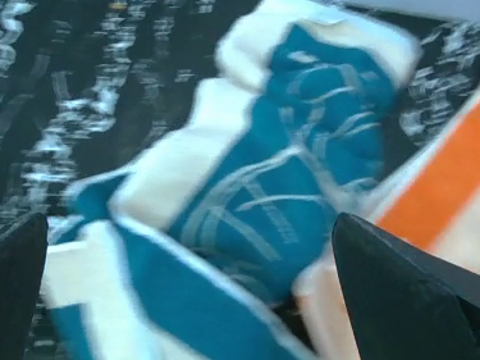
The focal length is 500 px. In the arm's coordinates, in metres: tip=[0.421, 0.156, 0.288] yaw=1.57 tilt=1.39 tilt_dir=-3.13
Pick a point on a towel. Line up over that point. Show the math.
Towel: at (173, 256)
Where the gripper would land: (224, 345)
Offset right in the image ≈ -0.032 m
Offset up in the image ≈ 0.055 m
Image right, in the arm's axes = (cos(yaw), sin(yaw)) = (cos(1.57), sin(1.57)) = (0.001, 1.000)
Image up, in the arm's axes = (-sin(yaw), cos(yaw)) = (-1.000, 0.001)
Move = offset right · image right + offset up · image up = -0.032 · (0.001, 1.000) + 0.055 · (-1.000, 0.001) = (-0.055, -0.032) m
New position = tip + move = (0.421, 0.156) + (-0.055, -0.032) = (0.366, 0.124) m
Length of the move = √((-0.055)² + (-0.032)²) = 0.064 m
Lined up before moving (within 0.02 m)? 0.064 ≥ 0.02, so no
